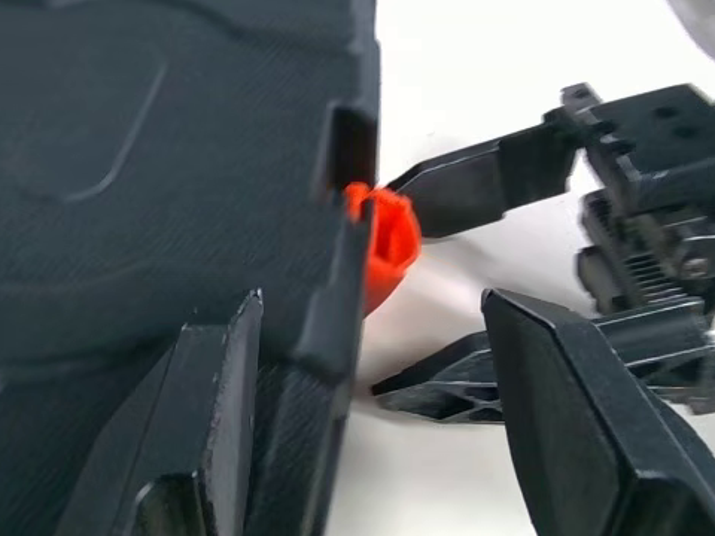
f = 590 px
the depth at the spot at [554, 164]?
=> About 18.1cm
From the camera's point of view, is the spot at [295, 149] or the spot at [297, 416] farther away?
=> The spot at [295, 149]
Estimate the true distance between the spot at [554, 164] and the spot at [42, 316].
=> About 14.6cm
